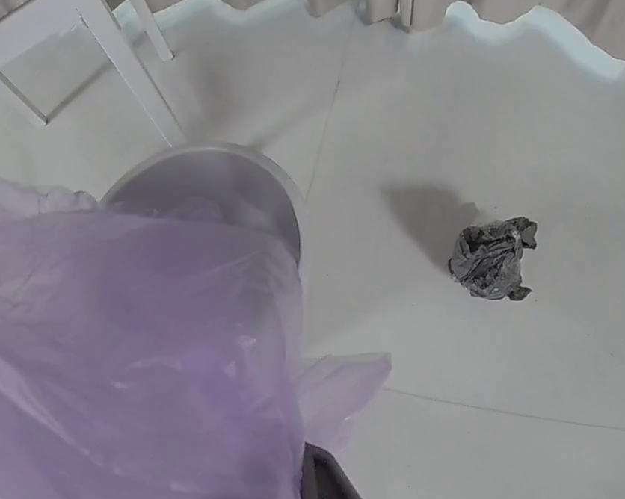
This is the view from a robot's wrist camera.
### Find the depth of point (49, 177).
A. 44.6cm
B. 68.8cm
B

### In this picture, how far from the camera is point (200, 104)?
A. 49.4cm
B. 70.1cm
B

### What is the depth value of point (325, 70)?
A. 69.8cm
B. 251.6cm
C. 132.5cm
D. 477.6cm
A

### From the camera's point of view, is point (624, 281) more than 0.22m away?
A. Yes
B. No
A

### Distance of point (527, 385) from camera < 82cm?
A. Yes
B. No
A

